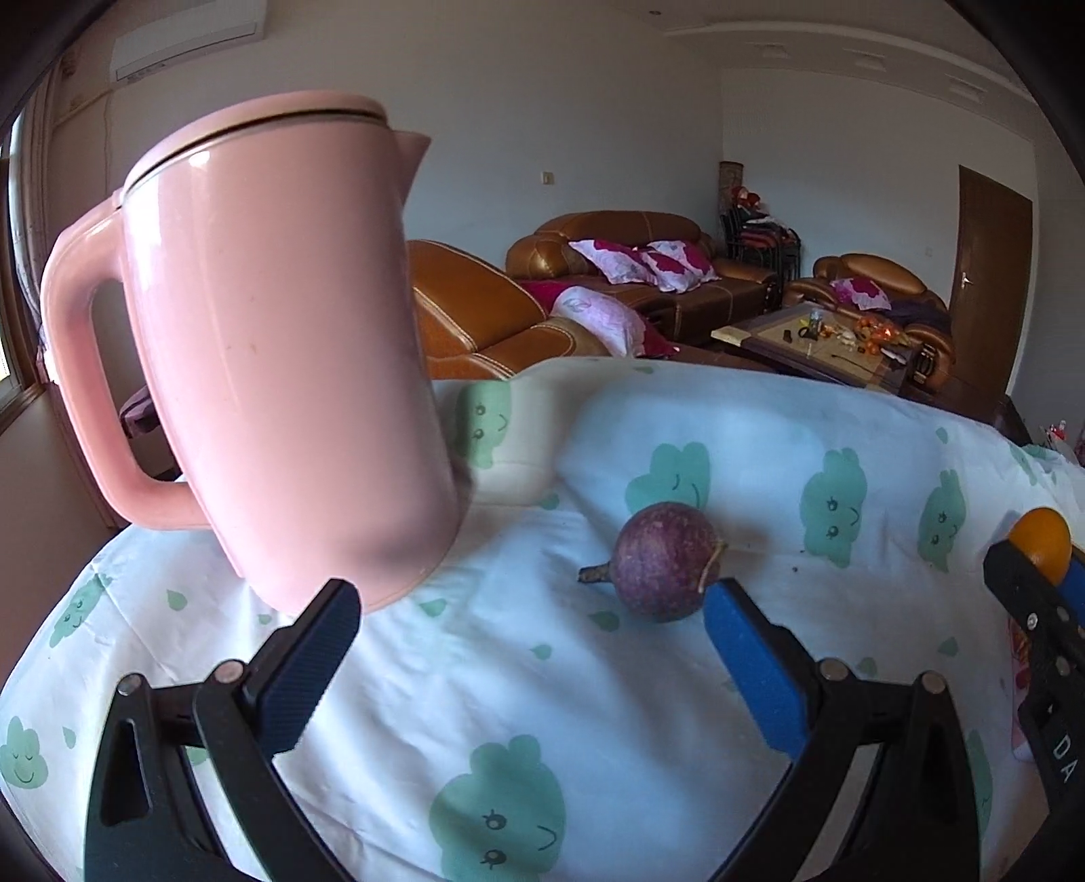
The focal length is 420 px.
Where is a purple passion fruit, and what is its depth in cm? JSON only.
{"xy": [666, 562], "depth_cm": 14.3}
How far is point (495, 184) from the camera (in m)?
2.060
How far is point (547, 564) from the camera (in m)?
0.190
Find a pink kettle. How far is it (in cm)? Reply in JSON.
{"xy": [272, 353], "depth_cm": 11.1}
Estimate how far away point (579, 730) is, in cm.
12.7
